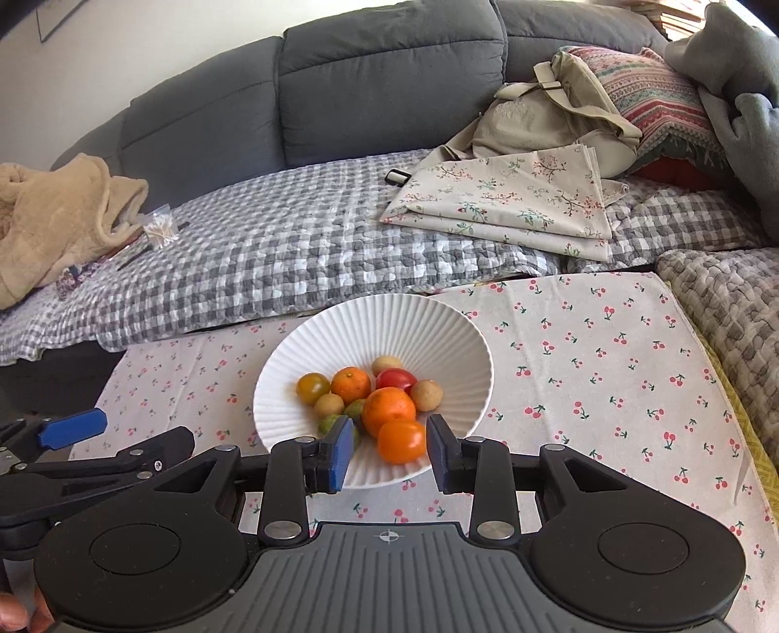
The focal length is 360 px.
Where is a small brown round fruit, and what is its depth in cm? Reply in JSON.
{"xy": [328, 405], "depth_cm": 30.3}
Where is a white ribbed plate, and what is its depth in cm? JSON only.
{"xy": [436, 344], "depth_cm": 34.3}
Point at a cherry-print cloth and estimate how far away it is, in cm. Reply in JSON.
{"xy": [604, 370], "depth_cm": 30.6}
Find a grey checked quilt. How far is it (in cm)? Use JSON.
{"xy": [296, 240], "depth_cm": 48.7}
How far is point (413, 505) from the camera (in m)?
0.259
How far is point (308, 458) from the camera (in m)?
0.095
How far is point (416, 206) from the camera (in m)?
0.444
